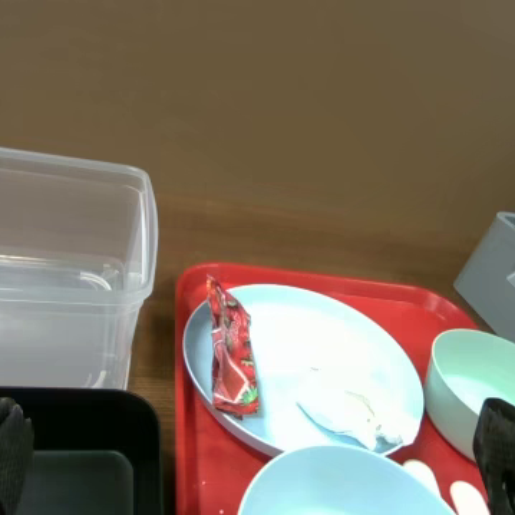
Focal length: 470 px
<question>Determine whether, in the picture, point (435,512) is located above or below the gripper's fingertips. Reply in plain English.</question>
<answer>In the picture, point (435,512) is below the gripper's fingertips.</answer>
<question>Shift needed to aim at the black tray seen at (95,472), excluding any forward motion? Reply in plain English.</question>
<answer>Correction is 8.8 centimeters left and 15.0 centimeters down.</answer>
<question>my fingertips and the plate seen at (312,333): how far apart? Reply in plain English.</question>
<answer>About 32.0 centimeters from the plate seen at (312,333).</answer>
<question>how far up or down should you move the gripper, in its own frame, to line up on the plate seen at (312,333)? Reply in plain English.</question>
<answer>Move 16.7 centimeters down.</answer>
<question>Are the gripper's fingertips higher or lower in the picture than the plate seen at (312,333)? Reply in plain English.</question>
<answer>The gripper's fingertips are lower in the picture.</answer>
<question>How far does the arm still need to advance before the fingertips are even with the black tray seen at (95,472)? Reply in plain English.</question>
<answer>About 10.9 centimeters.</answer>
